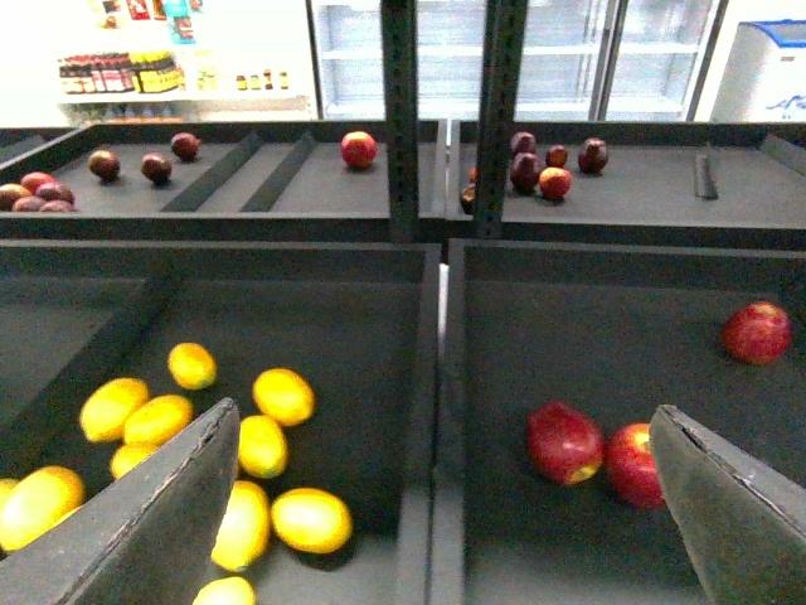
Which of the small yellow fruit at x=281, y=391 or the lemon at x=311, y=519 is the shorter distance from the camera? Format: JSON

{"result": "lemon"}

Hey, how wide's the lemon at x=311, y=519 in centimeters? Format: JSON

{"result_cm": 7.8}

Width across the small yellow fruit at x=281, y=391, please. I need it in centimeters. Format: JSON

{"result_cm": 8.7}

